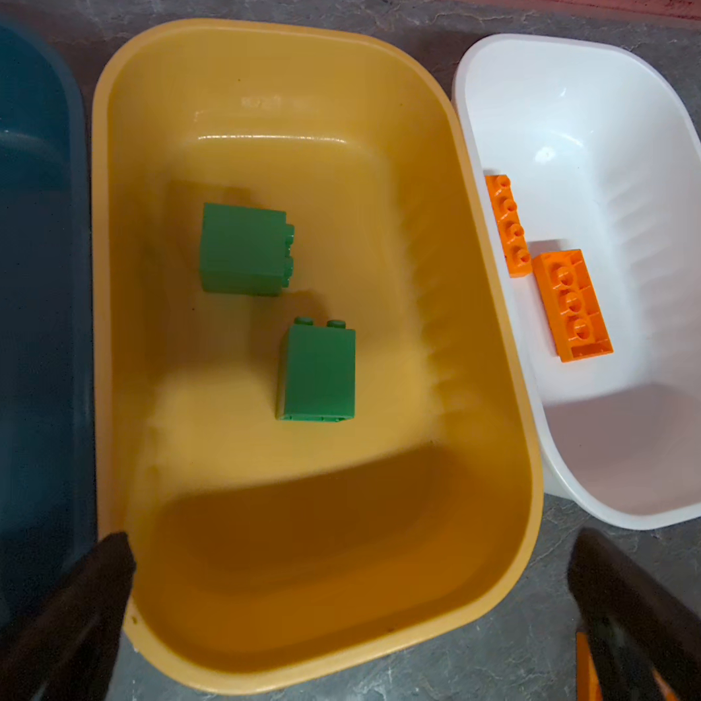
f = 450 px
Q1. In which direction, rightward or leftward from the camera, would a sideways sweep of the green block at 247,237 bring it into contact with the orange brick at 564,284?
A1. Rightward.

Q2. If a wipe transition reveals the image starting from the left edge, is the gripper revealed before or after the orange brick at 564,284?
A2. Before.

